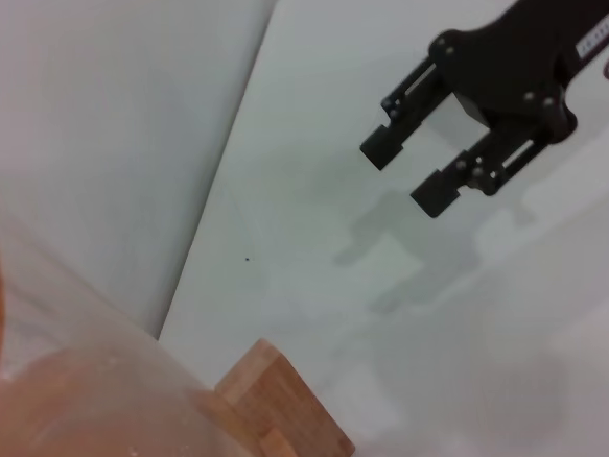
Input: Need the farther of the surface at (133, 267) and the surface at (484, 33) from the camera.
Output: The surface at (133, 267).
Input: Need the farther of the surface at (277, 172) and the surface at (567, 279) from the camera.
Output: The surface at (277, 172).
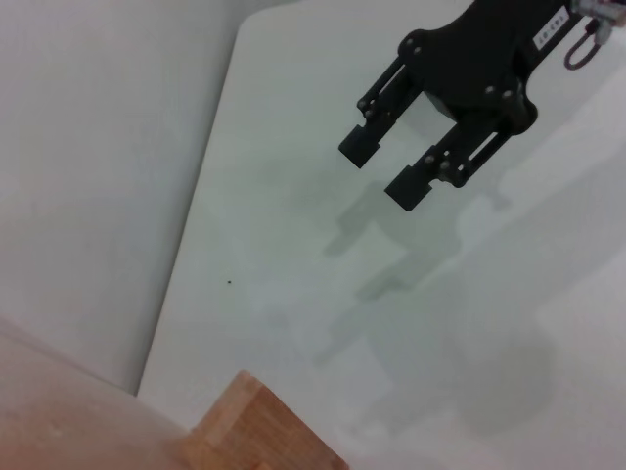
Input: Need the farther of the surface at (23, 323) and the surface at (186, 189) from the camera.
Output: The surface at (186, 189).
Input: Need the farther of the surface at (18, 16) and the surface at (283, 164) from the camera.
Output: The surface at (283, 164).
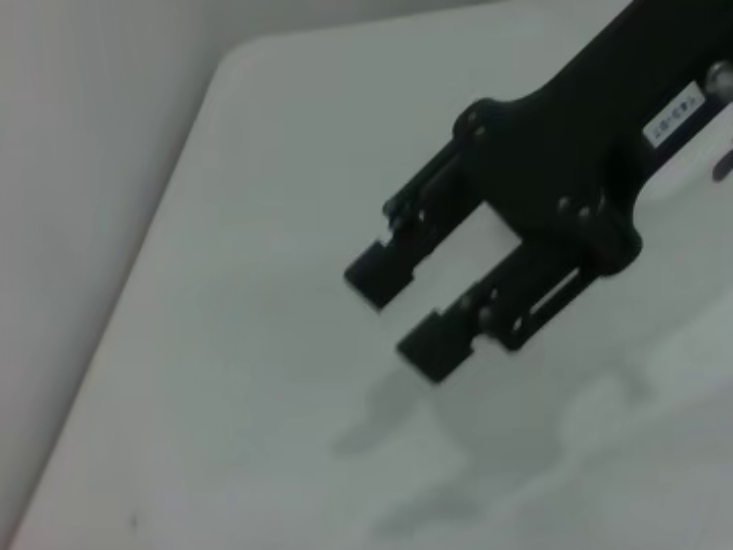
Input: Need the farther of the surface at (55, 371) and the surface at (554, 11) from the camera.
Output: The surface at (554, 11).
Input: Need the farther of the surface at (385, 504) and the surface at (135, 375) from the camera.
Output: The surface at (135, 375).
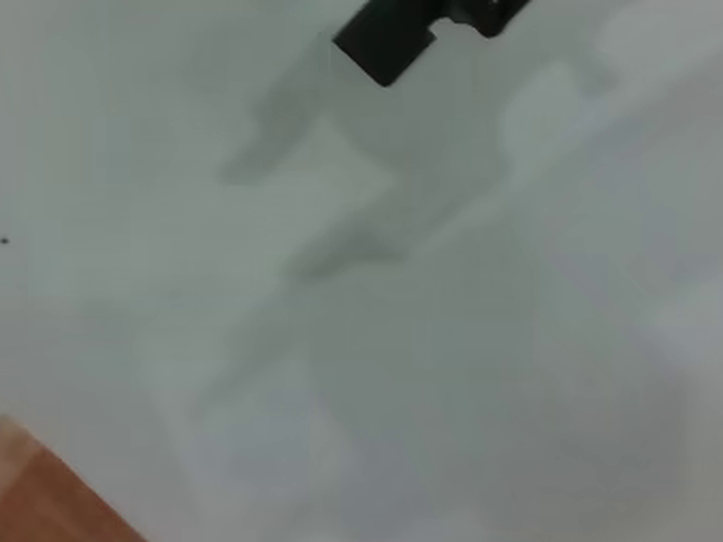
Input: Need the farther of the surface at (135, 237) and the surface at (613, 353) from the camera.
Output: The surface at (135, 237).
